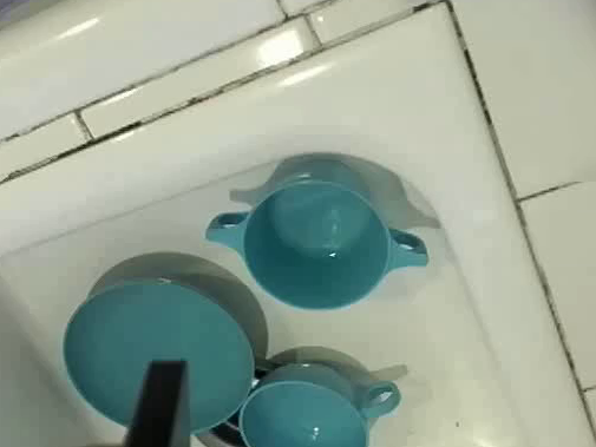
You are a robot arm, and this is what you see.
How far off is pixel <453, 103> from whoever took this picture?
[1] 15.3 in
[2] 27.3 in
-> [1]
How far off is pixel <231, 143> from whoever took this picture?
[1] 31.6 in
[2] 16.0 in
-> [2]
How far off is pixel <202, 33> from whoever took this picture?
[1] 15.3 in
[2] 7.1 in
[3] 10.4 in
[4] 4.8 in
-> [1]
How far off is pixel <416, 431> from whoever took this picture?
[1] 28.3 in
[2] 49.5 in
-> [1]
How far off is pixel <124, 273> from whoever took this picture?
[1] 17.3 in
[2] 7.4 in
[3] 26.4 in
[4] 11.3 in
-> [3]
